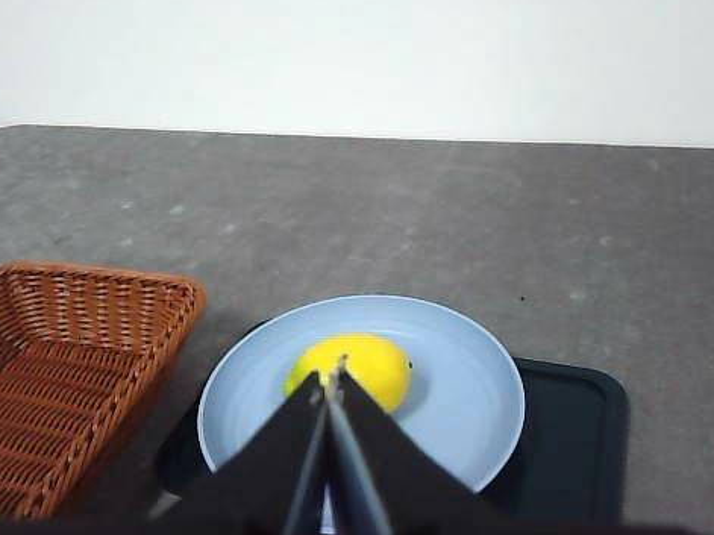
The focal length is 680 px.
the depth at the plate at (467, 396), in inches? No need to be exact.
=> around 17 inches
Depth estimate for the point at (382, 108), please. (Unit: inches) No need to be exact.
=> around 31 inches
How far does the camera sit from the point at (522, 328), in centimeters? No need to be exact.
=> around 50 centimeters
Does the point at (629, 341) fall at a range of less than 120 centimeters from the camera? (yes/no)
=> yes
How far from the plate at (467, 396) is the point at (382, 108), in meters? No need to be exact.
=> around 0.44 meters
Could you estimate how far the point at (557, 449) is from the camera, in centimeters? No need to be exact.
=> around 40 centimeters
